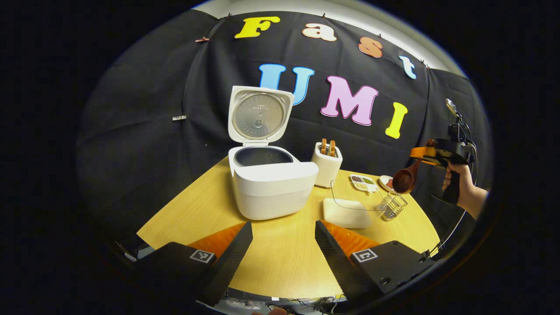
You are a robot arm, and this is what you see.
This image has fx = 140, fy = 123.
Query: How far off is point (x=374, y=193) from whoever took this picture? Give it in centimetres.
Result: 59.3 cm
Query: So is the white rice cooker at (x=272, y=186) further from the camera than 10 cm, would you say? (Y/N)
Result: Y
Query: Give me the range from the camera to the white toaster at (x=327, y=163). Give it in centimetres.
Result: 55.1 cm
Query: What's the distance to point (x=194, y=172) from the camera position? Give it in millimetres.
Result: 883 mm
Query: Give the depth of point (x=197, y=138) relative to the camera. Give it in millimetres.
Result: 828 mm
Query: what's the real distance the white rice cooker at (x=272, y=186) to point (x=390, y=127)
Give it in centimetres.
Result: 91.2 cm
